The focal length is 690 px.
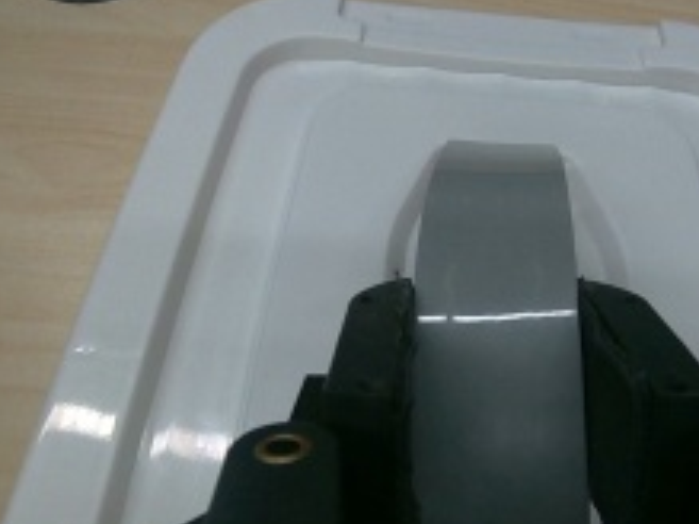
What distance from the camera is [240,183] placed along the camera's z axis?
19.7cm

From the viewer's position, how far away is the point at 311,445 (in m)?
0.071

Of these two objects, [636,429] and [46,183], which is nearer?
[636,429]

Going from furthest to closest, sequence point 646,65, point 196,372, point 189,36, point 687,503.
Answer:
1. point 189,36
2. point 646,65
3. point 196,372
4. point 687,503

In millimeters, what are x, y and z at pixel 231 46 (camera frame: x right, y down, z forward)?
(-34, -64, 215)

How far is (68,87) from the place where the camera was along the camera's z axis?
225 millimetres

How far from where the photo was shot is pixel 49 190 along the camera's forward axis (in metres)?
0.206

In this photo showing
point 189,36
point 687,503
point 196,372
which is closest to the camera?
point 687,503

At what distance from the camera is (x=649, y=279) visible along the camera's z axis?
17.2cm

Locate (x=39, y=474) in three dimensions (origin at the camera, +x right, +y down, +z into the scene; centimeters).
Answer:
(-6.7, 4.7, 15.8)

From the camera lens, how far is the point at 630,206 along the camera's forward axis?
18.2cm

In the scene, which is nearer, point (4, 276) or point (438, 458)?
point (438, 458)

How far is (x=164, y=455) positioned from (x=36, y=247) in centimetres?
7.1

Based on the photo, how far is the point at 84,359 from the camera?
17.1 centimetres

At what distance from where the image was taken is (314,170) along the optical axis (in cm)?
19.7

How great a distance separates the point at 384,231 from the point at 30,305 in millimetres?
93

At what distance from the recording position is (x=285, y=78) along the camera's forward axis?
0.214 metres

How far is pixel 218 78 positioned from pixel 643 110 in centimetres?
12.4

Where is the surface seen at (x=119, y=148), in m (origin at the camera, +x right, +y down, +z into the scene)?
(-0.066, -0.033, 0.211)

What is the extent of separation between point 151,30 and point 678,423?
21.2cm

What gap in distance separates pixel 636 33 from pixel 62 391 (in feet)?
0.614

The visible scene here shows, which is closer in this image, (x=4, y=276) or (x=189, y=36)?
(x=4, y=276)
